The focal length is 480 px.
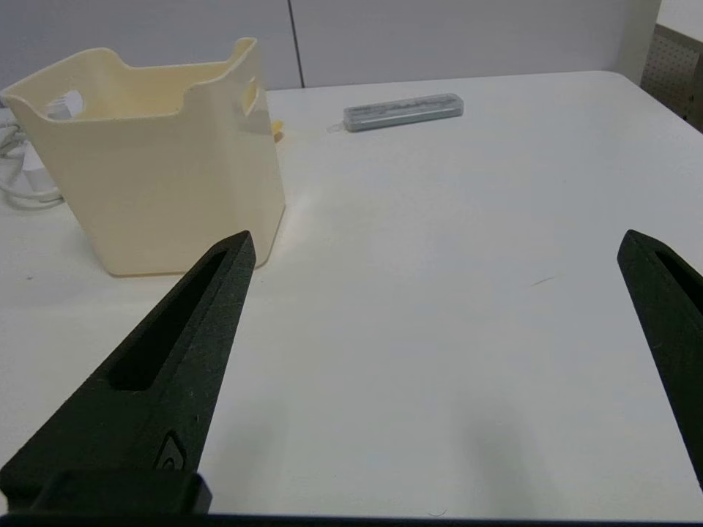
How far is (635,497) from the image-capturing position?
0.18m

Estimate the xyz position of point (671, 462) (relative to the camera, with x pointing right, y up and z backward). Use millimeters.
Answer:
(136, -85, -188)

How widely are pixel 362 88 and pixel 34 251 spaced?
40.2 centimetres

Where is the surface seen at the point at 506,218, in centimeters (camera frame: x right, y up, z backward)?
(11.7, 3.4, -34.8)

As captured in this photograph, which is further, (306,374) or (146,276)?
(146,276)

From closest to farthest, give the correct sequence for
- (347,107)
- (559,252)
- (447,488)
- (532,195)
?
1. (447,488)
2. (559,252)
3. (532,195)
4. (347,107)

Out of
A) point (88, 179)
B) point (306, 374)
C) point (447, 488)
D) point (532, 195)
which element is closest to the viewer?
point (447, 488)

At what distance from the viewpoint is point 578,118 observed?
47.3 centimetres

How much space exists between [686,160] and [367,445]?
14.67 inches

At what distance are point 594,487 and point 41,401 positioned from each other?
10.67 inches

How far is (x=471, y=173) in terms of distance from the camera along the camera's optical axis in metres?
0.41

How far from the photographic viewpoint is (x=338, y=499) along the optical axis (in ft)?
0.65

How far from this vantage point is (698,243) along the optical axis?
0.984 ft

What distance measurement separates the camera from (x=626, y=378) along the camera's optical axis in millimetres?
225

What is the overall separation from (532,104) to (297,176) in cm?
27.9

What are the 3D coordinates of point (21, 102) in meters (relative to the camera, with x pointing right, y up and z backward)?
(-0.165, 0.081, -0.253)

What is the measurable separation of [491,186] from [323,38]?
32.8cm

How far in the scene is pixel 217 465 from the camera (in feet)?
0.71

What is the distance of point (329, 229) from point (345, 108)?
25.2cm

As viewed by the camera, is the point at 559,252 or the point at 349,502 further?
the point at 559,252

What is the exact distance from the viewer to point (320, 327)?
28.0 centimetres

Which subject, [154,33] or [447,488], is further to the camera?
[154,33]

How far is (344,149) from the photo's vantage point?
0.47 meters
